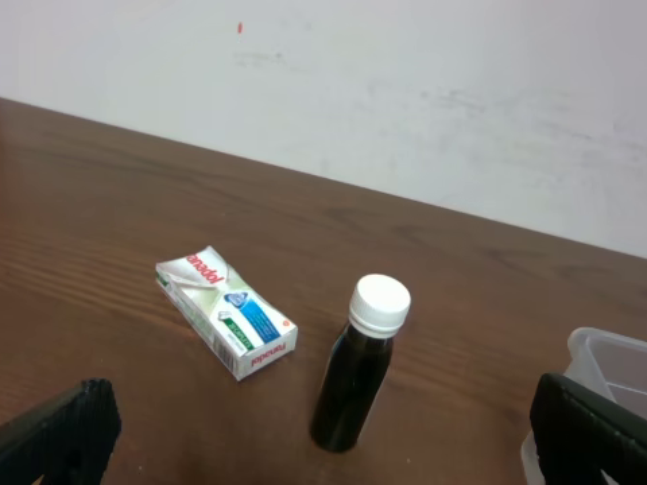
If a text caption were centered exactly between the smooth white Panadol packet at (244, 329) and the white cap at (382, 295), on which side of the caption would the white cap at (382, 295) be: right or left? right
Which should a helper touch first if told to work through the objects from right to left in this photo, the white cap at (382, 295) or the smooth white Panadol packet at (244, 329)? the white cap
